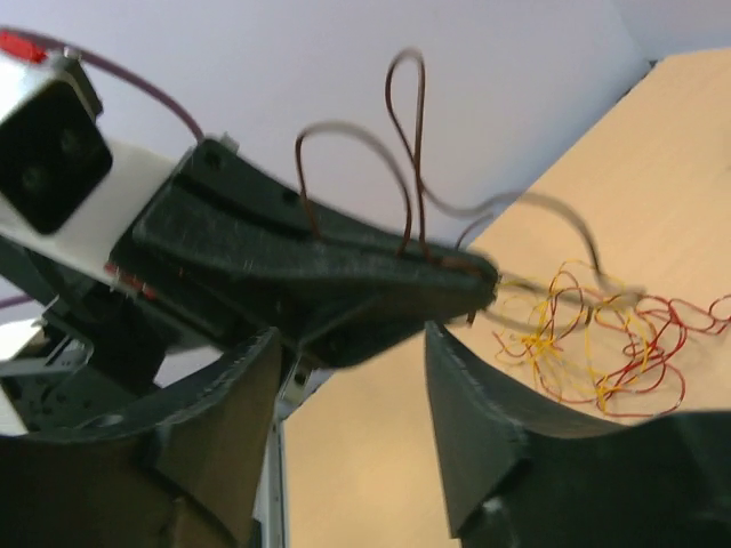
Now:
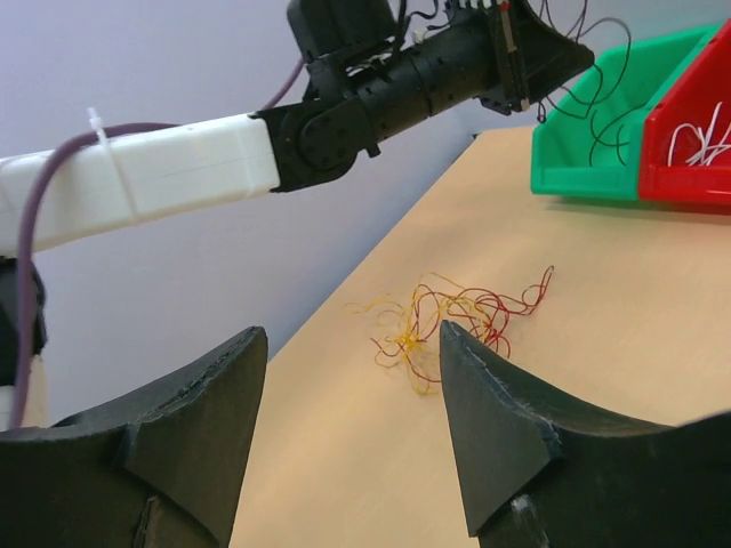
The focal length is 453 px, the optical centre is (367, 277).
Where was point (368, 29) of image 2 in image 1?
moved
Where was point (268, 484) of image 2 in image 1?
[369, 478]
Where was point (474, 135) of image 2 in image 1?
[652, 62]
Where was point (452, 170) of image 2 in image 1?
[617, 113]
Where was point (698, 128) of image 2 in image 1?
out of view
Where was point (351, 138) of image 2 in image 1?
moved
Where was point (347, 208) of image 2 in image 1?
[477, 163]
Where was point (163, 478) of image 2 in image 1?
on the gripper
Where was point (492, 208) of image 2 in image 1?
[673, 170]
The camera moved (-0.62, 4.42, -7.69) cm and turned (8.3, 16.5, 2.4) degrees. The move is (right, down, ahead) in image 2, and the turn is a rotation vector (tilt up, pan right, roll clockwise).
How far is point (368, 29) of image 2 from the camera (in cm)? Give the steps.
Same point in image 1: it moved, so can't triangulate
Depth ≈ 31.6 cm
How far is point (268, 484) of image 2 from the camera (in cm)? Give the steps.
Same point in image 1: (369, 478)
Lens distortion: small
Without the rotation = (369, 478) rotated by (-8.3, -16.5, -2.4) degrees = (241, 576)
Parallax in y = 576 − 484 = 92 px
Pixels from centre = 576 − 277 = 299 px
Depth = (focal length × move down − pixels from centre × move ahead) ÷ parallax = (453 × 4.42 − 299 × (-7.69)) ÷ 92 = (2002.26 − (-2299.31)) ÷ 92 = 4301.57 ÷ 92 = 46.8 cm
